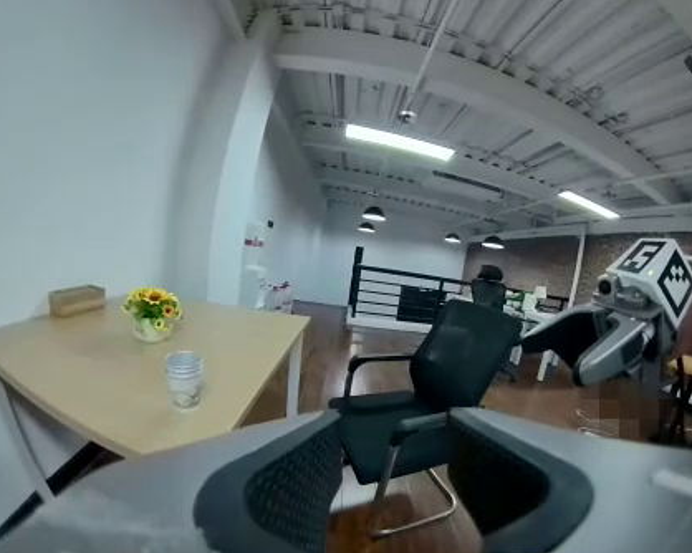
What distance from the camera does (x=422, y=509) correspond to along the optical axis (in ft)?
3.014

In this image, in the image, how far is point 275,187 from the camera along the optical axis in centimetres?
308.3

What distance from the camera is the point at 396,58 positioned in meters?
1.675

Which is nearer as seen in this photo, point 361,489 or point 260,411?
point 361,489

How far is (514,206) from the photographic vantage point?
438.6cm

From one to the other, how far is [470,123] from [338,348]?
328.3 cm

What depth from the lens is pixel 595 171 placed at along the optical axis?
252.4 centimetres

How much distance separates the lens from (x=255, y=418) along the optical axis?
4.850 ft

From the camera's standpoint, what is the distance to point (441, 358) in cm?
95.6

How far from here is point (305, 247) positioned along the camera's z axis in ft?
15.702

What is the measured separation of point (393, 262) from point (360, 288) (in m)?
1.289

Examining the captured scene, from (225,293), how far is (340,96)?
2.580m

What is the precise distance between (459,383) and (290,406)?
2.989ft

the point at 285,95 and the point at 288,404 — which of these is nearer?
the point at 288,404

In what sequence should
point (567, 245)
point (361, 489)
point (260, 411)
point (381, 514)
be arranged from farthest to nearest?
point (567, 245) > point (260, 411) > point (361, 489) > point (381, 514)

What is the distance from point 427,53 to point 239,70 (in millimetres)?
1314

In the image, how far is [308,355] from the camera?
103.99 inches

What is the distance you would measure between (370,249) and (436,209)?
1.670 meters

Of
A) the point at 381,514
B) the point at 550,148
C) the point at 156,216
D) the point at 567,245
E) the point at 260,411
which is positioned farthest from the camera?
the point at 567,245

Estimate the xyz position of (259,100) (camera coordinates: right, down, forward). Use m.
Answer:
(-0.705, -1.352, 1.697)

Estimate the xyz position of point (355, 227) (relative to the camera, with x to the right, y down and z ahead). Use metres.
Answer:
(0.178, -1.012, 5.125)

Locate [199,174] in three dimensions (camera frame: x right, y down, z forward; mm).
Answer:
(-966, -657, 1493)

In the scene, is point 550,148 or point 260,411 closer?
point 260,411
